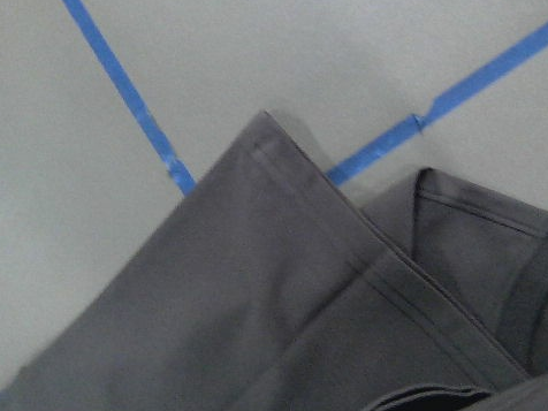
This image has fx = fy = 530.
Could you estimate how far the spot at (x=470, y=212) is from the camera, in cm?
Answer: 26.4 centimetres, roughly.
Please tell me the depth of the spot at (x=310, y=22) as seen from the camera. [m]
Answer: The camera is 0.288 metres from the spot at (x=310, y=22).
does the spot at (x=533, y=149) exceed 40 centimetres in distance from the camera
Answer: nope
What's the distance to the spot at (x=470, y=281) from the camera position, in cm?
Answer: Around 26.3 centimetres.
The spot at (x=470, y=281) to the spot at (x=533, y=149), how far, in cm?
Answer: Estimated: 7.2 centimetres.
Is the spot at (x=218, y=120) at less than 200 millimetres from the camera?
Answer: nope
